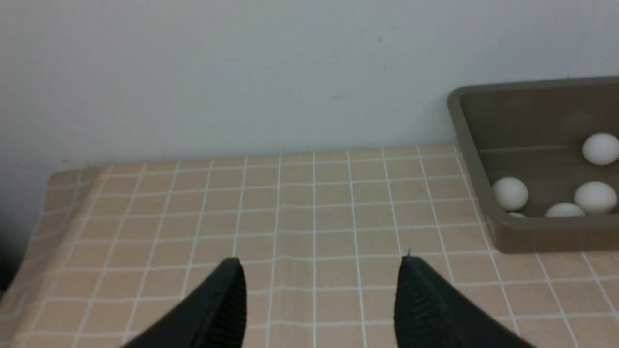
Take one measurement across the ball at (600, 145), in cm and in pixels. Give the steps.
Physical size: about 4.0 cm
Edges: (600, 133), (600, 165)
Apparent size = 165 - 133 = 32 px
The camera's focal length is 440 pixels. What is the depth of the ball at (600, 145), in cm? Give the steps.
Distance from the camera = focal length * physical size / apparent size = 440 * 4.0 / 32 = 55.0 cm
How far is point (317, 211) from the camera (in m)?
0.53
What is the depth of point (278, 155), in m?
0.61
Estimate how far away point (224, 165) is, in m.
0.60
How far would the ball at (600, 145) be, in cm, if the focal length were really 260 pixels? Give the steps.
Distance from the camera = focal length * physical size / apparent size = 260 * 4.0 / 32 = 32.5 cm
